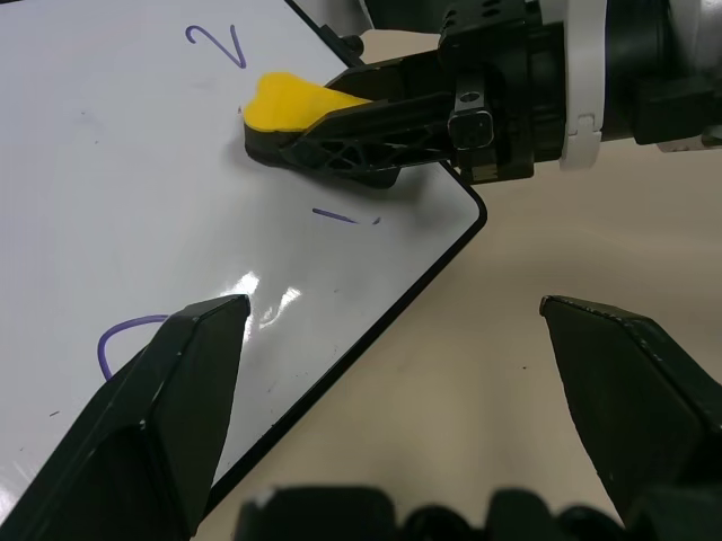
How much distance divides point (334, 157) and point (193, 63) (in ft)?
0.28

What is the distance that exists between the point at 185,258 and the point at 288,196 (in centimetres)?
5.2

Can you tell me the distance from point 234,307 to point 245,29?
0.18m

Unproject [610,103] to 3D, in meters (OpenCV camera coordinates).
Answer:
(0.080, -0.055, 0.141)

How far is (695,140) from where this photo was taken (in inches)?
5.73

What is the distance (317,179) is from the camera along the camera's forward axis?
0.20 m

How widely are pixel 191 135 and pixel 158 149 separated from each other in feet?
0.05

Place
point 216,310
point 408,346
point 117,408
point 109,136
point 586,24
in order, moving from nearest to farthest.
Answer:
point 117,408 → point 216,310 → point 586,24 → point 109,136 → point 408,346

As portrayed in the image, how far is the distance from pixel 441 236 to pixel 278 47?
0.415ft

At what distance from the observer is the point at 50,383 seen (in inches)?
5.13

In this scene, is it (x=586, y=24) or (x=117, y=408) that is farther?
(x=586, y=24)

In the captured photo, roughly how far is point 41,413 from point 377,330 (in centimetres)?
11.5

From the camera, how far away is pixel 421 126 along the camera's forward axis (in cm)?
15.6

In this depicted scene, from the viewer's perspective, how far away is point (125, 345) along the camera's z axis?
0.467ft

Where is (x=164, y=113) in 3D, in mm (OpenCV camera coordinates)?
(-81, -67, 183)

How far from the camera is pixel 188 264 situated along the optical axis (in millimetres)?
162

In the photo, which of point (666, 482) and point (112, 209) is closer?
point (666, 482)

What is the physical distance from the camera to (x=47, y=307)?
0.453 ft

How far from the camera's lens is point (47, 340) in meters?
0.13

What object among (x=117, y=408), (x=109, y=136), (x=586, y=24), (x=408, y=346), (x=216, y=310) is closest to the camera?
(x=117, y=408)

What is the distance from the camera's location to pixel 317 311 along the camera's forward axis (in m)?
0.18

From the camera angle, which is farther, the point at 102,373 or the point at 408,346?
the point at 408,346

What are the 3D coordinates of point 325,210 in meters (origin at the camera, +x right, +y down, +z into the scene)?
(-0.015, -0.028, 0.196)
